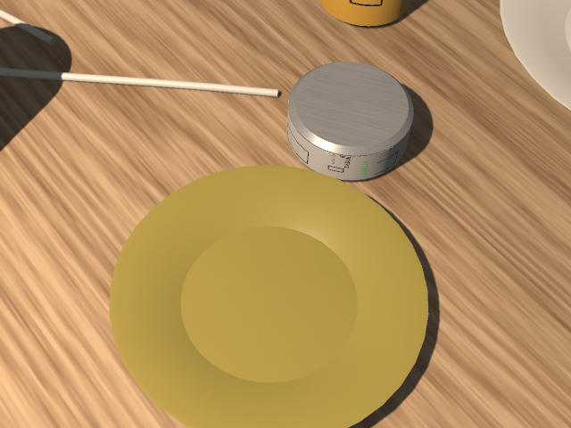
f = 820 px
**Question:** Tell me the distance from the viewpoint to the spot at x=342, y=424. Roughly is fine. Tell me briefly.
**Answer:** 0.44 meters, roughly.

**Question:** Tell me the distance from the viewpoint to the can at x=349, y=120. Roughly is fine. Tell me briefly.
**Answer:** 0.54 meters, roughly.

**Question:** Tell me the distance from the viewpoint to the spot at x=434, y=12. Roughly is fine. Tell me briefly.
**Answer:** 0.65 meters, roughly.

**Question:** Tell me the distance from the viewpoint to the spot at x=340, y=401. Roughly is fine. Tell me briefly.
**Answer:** 0.45 meters, roughly.

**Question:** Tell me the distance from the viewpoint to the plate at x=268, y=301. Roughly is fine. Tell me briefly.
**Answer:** 0.49 meters, roughly.

